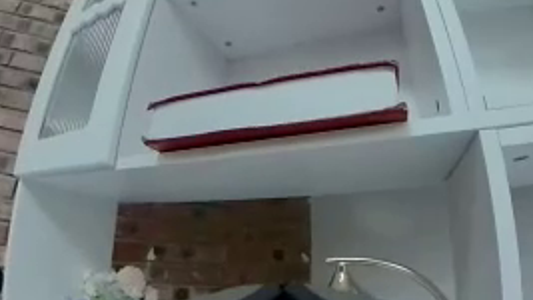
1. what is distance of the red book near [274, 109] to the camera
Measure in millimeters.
277 mm
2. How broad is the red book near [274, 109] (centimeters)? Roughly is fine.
6 cm
